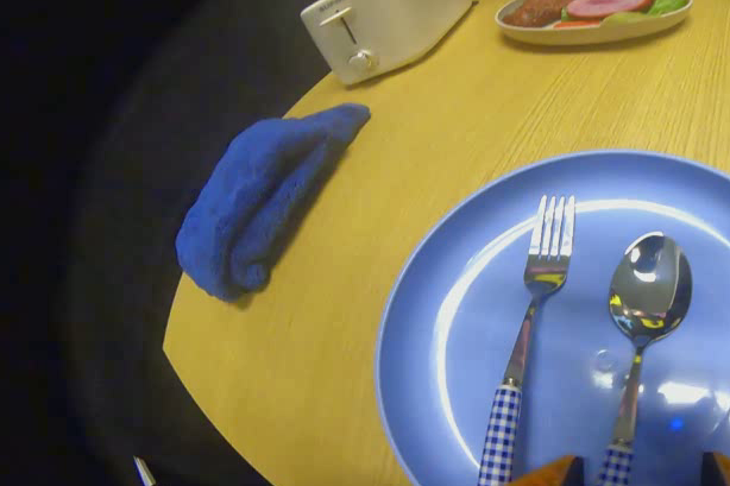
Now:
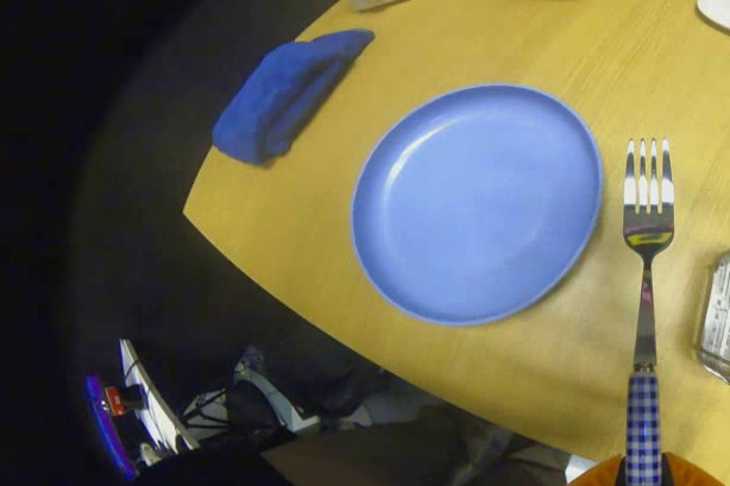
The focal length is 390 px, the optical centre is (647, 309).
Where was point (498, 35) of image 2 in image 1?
[553, 96]
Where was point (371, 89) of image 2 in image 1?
[382, 179]
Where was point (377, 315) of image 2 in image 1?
out of view
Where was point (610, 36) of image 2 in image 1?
[707, 89]
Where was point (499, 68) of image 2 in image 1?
[573, 135]
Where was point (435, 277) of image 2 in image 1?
hidden
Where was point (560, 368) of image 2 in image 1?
out of view
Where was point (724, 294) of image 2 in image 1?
out of view
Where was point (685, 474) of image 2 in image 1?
on the gripper
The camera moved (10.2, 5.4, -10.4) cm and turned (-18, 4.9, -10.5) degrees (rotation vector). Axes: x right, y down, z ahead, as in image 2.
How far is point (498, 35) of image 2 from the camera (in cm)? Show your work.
Match in image 1: (553, 96)
Lens distortion: too large to triangulate
Estimated depth ≈ 27.6 cm
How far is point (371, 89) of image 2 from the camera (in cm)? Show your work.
Match in image 1: (382, 179)
Lens distortion: too large to triangulate
Estimated depth ≈ 26.4 cm
